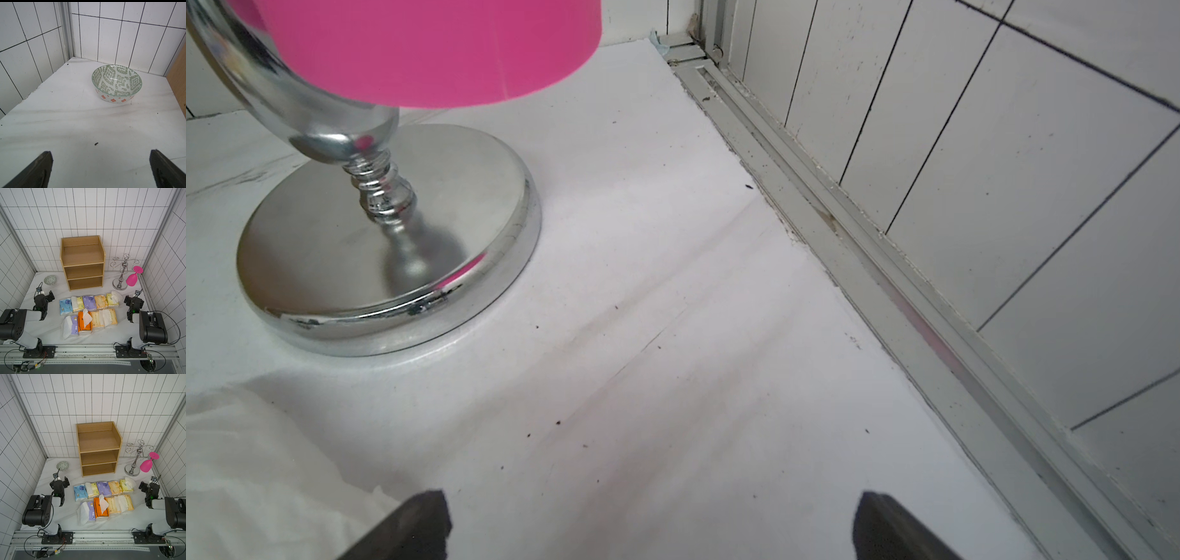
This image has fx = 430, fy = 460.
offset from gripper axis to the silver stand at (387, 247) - left 13.5 centimeters / up 0.3 centimeters
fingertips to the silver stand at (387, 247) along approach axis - 13.4 centimeters
